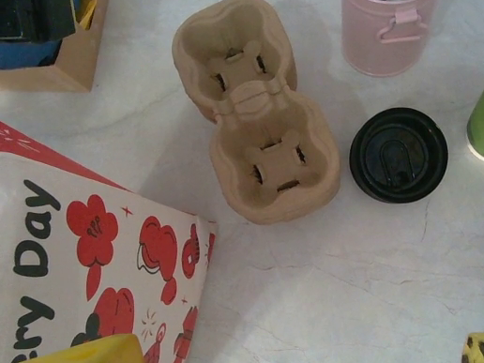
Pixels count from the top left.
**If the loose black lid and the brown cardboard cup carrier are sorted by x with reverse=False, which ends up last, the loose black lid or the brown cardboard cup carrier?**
The loose black lid.

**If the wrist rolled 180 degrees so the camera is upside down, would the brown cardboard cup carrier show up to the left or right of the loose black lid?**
Right.

